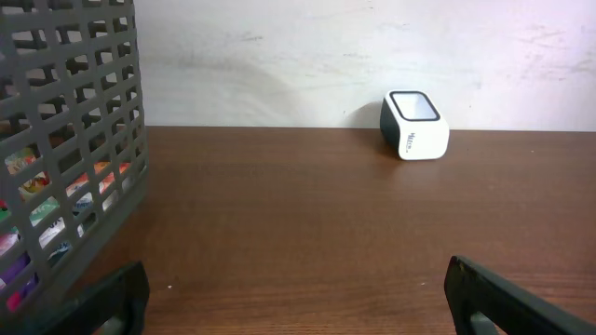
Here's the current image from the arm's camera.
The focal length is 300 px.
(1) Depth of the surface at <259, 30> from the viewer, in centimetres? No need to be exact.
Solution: Close to 54 centimetres.
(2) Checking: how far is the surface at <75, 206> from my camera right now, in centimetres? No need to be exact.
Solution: The depth is 27 centimetres.
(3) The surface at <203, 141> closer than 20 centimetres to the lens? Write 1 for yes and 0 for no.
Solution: 0
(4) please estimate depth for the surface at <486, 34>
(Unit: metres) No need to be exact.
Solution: Roughly 0.56 metres from the viewpoint.
